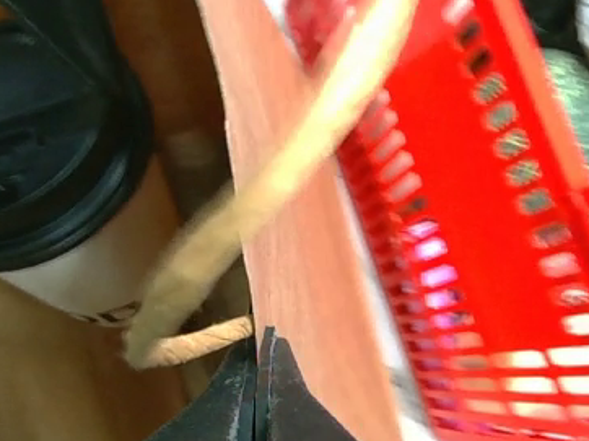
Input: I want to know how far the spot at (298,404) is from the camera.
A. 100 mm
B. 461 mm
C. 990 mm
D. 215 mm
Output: A
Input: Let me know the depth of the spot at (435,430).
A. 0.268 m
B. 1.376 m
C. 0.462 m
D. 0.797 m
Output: C
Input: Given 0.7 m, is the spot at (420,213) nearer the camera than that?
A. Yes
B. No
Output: A
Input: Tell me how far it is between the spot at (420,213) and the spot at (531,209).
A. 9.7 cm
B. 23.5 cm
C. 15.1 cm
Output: A
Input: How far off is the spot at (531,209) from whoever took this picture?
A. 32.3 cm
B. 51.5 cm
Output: A
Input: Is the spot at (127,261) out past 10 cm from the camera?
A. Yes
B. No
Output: A
